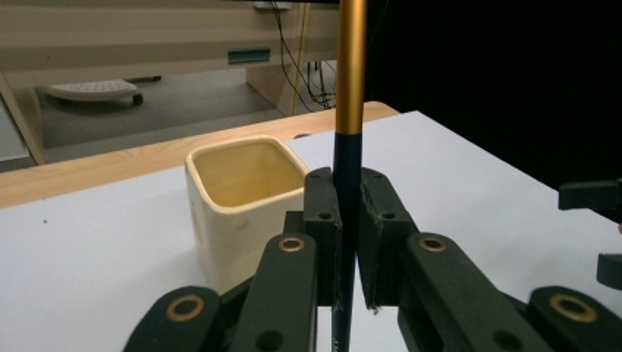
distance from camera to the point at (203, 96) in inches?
Approximately 73.6 inches
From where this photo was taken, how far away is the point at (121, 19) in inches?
Approximately 44.1 inches
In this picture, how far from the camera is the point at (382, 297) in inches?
Approximately 3.2 inches
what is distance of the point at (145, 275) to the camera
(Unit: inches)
Approximately 10.9 inches
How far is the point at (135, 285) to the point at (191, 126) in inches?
Approximately 56.9 inches
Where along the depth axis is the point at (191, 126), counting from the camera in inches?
Approximately 62.9 inches
